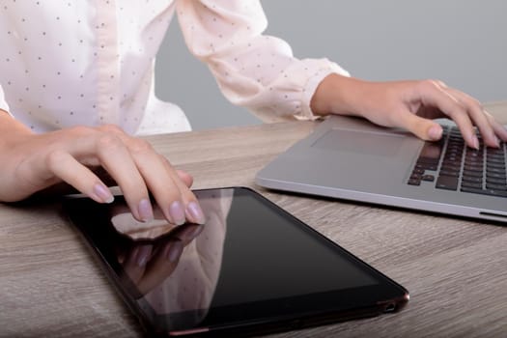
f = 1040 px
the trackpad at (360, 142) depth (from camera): 110 cm.
